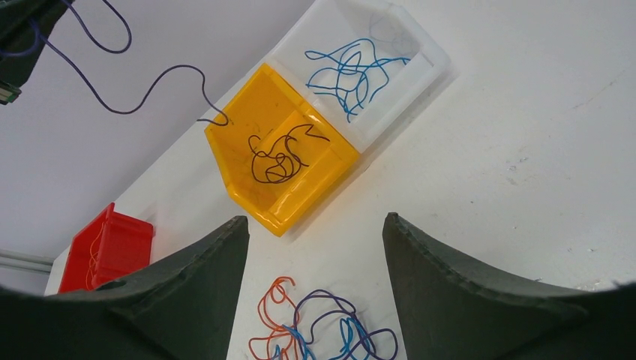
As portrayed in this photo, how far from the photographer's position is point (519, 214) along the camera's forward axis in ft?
0.778

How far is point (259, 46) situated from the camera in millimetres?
595

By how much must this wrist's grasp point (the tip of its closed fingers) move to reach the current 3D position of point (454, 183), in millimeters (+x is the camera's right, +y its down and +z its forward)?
(118, -17, 128)

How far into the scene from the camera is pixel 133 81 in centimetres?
57.4

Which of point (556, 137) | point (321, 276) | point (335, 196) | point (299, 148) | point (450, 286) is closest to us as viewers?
point (450, 286)

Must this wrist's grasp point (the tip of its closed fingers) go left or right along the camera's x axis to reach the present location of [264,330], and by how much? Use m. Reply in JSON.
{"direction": "left", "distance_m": 0.054}

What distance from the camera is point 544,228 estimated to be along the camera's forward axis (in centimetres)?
22.4

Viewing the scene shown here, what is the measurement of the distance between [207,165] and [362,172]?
317 mm

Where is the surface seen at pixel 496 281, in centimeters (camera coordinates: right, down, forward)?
(4.1, 2.3, 7.4)

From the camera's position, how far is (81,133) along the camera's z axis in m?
0.615

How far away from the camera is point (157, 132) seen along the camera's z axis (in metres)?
0.658

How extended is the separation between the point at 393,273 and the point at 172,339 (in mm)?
87

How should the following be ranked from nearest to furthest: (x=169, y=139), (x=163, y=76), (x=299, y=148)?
(x=299, y=148)
(x=163, y=76)
(x=169, y=139)

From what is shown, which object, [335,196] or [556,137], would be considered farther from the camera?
[335,196]

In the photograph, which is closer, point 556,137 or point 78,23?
point 556,137

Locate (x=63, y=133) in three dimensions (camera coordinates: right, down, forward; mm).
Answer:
(-481, -94, 604)

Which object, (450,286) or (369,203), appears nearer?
(450,286)

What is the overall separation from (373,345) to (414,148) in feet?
0.596

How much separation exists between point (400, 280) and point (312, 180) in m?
0.214

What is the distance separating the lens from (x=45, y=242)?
0.783 m

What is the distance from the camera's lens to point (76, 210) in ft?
2.433

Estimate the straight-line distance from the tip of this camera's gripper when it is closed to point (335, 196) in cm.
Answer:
20.3

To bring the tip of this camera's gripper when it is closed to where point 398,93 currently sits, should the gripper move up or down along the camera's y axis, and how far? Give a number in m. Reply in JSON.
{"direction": "up", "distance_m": 0.103}

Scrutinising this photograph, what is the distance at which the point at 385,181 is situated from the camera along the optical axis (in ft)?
1.054

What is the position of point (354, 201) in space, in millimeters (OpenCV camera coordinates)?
(37, 19, 333)

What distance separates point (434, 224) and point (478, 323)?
0.722 feet

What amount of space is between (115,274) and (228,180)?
260 millimetres
